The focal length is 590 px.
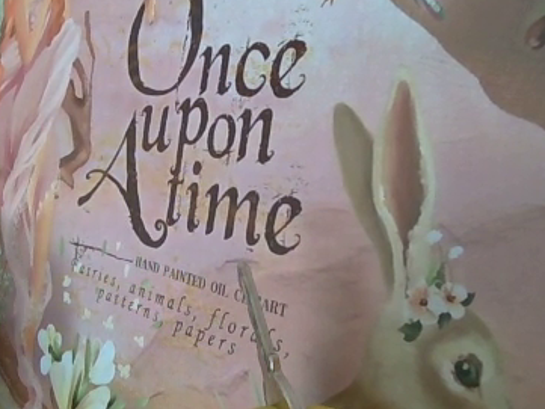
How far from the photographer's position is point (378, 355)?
89 mm

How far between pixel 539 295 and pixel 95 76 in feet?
0.387

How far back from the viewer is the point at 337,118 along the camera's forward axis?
99 millimetres

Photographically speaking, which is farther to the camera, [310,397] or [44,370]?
[44,370]

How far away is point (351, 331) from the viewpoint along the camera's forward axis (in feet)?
0.306

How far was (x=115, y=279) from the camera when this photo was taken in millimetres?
138

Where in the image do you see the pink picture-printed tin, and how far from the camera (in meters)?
[491, 237], 0.079 meters

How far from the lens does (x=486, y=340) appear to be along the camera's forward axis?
7.9cm

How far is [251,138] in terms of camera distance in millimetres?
111

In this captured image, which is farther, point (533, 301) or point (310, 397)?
point (310, 397)

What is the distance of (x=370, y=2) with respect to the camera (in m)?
0.096

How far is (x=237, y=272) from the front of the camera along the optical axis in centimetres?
11.1

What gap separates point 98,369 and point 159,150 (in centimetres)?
5.3

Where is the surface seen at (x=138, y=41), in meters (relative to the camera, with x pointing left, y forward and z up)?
(0.031, 0.139, 0.038)

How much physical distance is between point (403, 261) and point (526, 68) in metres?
0.032

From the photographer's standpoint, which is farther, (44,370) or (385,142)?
(44,370)

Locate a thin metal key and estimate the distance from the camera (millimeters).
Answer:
[269,346], 104 millimeters

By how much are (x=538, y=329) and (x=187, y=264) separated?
0.228ft

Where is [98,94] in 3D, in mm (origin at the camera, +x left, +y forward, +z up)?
(43, 149, 27)
